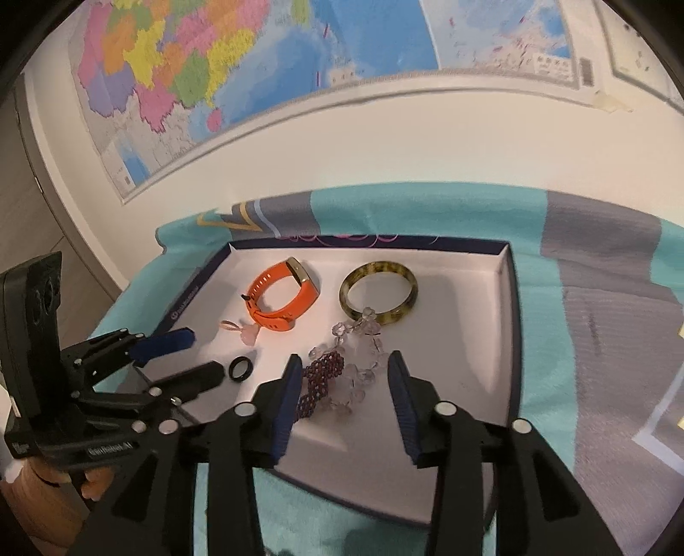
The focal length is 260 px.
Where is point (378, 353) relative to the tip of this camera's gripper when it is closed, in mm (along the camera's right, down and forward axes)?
(22, 2, 42)

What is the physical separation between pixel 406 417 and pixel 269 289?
0.199 metres

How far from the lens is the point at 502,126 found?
0.167 metres

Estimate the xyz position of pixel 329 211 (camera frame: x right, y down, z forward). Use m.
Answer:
(-0.016, -0.096, 0.288)

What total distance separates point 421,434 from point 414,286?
132 mm

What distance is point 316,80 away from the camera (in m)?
0.196

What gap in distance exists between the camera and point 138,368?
19.3 centimetres

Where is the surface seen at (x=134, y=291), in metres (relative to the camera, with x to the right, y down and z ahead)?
(-0.395, -0.007, 0.378)

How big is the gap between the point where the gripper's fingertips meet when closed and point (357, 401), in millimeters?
37

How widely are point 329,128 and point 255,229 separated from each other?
186 mm

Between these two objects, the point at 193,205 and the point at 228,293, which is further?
the point at 193,205

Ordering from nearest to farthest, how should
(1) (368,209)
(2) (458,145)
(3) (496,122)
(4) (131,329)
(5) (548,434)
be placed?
(5) (548,434) → (3) (496,122) → (2) (458,145) → (1) (368,209) → (4) (131,329)

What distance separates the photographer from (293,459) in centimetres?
13.5

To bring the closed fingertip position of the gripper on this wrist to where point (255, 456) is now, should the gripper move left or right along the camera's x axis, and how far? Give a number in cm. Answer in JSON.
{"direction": "left", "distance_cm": 2.7}

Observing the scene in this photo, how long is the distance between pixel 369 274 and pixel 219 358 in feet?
0.497

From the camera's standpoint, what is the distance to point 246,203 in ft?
1.113

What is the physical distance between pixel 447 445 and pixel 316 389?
10.2 centimetres

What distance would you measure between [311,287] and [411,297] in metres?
0.080

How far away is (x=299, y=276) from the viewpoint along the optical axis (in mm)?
213

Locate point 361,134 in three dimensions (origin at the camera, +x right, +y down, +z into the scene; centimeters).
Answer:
(1.8, -16.3, 23.0)

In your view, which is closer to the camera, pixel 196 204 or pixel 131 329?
pixel 131 329

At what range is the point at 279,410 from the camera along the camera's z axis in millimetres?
81

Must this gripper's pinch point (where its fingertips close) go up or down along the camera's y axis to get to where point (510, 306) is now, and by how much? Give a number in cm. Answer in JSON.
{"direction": "up", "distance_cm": 2.9}

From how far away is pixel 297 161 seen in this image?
10.92 inches

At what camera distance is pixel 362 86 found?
18.9 cm

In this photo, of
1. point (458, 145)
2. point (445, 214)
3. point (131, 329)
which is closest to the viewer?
point (458, 145)

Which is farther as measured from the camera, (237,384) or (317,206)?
(317,206)
